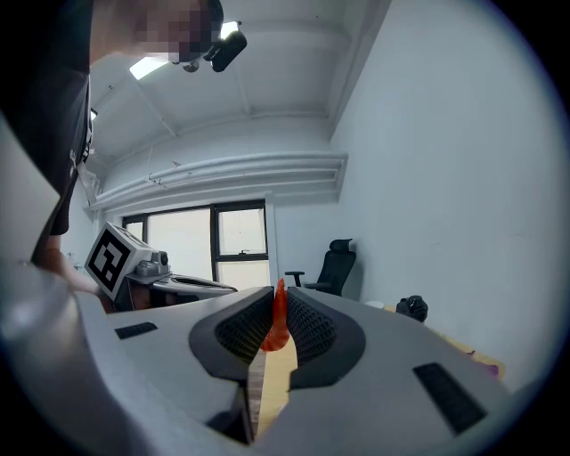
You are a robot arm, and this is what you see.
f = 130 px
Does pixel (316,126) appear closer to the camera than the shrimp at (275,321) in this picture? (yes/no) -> no
